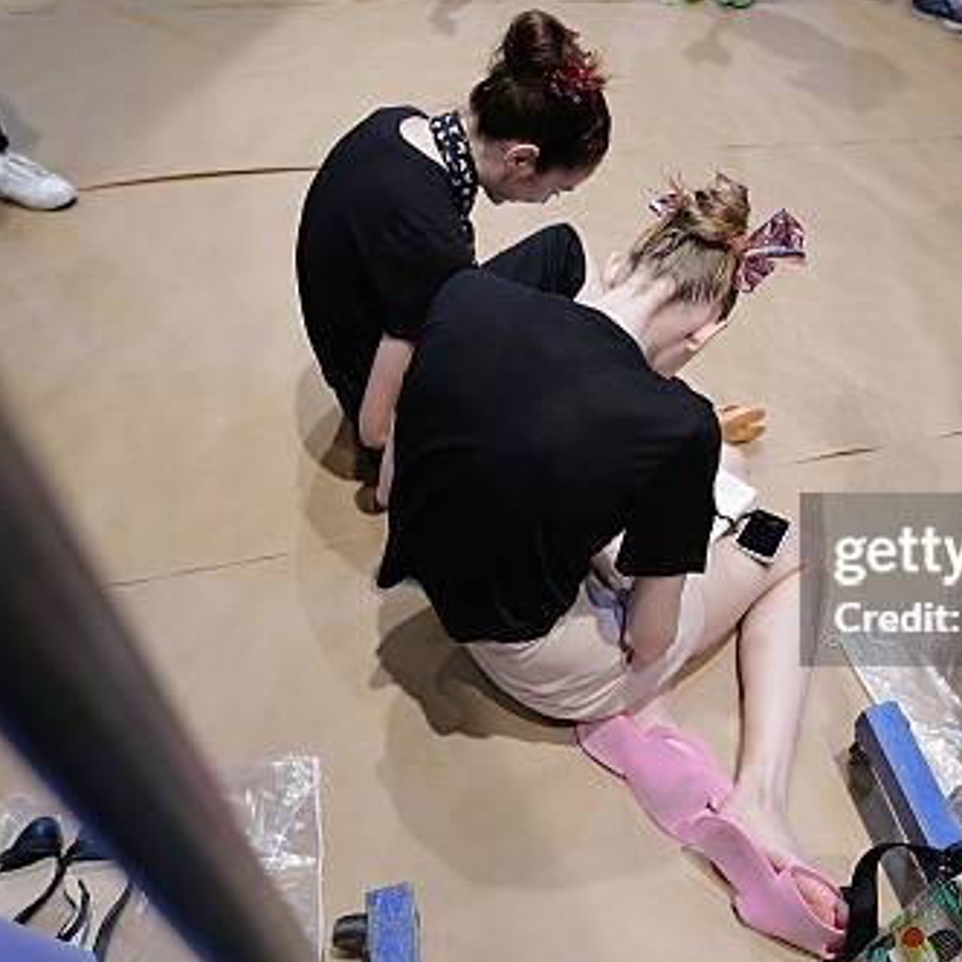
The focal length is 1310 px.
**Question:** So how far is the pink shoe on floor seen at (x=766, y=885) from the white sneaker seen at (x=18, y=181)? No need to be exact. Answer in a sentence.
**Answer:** The distance from the pink shoe on floor seen at (x=766, y=885) to the white sneaker seen at (x=18, y=181) is 1.9 metres.

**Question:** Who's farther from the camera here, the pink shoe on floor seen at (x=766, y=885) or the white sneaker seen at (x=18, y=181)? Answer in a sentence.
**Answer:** Of the two, the pink shoe on floor seen at (x=766, y=885) and the white sneaker seen at (x=18, y=181), the farther is the white sneaker.

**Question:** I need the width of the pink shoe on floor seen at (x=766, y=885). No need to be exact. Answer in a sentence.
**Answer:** The real-world width of the pink shoe on floor seen at (x=766, y=885) is close to 0.1 metres.

